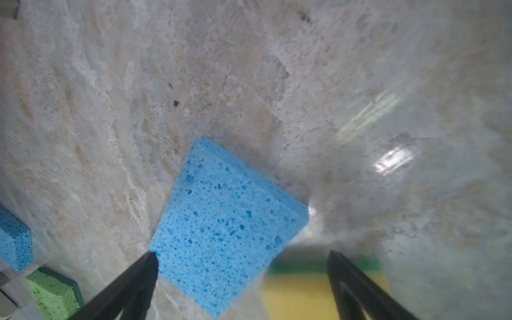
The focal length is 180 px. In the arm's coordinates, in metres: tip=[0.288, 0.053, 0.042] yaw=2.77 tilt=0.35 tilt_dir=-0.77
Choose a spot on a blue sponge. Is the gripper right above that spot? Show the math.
Blue sponge: pixel (232, 219)
Where the gripper would land: (248, 241)
Error right in the picture: about -0.011 m
Error up in the picture: about 0.013 m
Picture right, in the arm's axes = (cos(yaw), sin(yaw)) = (cos(2.77), sin(2.77)) = (-0.932, 0.363)
Picture up, in the arm's axes = (-sin(yaw), cos(yaw)) = (-0.363, -0.932)
Move = error right * picture right + error up * picture up = -0.011 * (-0.932, 0.363) + 0.013 * (-0.363, -0.932) = (0.006, -0.016) m
Target = tip + move = (0.288, 0.053) + (0.006, -0.016) = (0.294, 0.037) m
Length of the move = sqrt(0.006^2 + (-0.016)^2) = 0.017 m
Lined up (within 0.02 m)? 0.017 < 0.02, so yes
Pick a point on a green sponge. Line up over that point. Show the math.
Green sponge: pixel (54, 290)
Where the gripper would land: (248, 241)
Error right in the picture: about -0.252 m
Error up in the picture: about -0.141 m
Picture right, in the arm's axes = (cos(yaw), sin(yaw)) = (cos(2.77), sin(2.77)) = (-0.932, 0.363)
Picture up, in the arm's axes = (-sin(yaw), cos(yaw)) = (-0.363, -0.932)
Move = error right * picture right + error up * picture up = -0.252 * (-0.932, 0.363) + (-0.141) * (-0.363, -0.932) = (0.286, 0.040) m
Target = tip + move = (0.288, 0.053) + (0.286, 0.040) = (0.574, 0.093) m
Length of the move = sqrt(0.286^2 + 0.040^2) = 0.289 m
Lined up before the move (within 0.02 m)? 0.289 >= 0.02, so no
